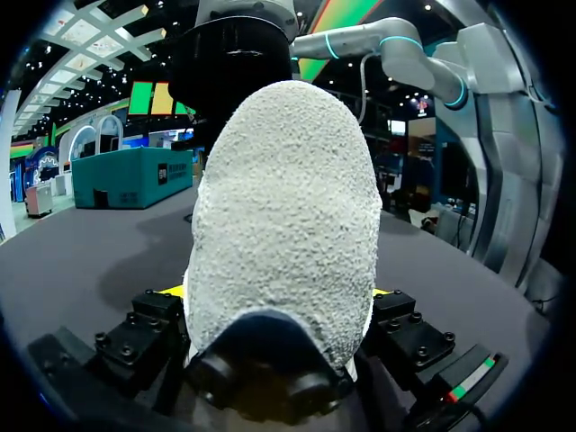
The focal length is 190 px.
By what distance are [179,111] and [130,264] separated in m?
5.686

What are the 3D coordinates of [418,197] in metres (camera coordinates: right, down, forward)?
(2.868, -0.348, 3.211)

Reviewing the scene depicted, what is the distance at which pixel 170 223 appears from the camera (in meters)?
0.287

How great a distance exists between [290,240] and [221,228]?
0.074 feet

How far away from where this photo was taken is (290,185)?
2.39 inches

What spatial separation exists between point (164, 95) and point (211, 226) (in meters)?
5.923

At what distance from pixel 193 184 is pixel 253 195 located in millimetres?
752

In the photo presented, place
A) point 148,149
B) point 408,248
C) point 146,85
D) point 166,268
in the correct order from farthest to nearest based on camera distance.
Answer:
point 146,85
point 148,149
point 408,248
point 166,268

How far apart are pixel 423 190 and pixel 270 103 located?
4182mm

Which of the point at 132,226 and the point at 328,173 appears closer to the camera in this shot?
the point at 328,173

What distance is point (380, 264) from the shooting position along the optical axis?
199mm

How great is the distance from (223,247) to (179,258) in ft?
0.536

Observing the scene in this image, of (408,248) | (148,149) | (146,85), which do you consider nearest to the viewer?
(408,248)

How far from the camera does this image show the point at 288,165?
0.203 feet

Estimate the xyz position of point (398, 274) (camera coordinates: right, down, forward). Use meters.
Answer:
(0.132, 0.067, 0.176)

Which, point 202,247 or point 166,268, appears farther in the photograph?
point 166,268

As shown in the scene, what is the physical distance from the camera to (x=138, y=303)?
6.0 centimetres

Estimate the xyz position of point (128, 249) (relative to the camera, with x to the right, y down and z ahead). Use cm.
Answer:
(-19.5, 4.6, 18.4)

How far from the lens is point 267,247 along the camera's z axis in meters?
0.057

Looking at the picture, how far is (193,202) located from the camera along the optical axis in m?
0.441

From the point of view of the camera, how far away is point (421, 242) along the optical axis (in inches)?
10.40

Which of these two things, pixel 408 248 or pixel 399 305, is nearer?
pixel 399 305

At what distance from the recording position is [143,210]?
1.149ft
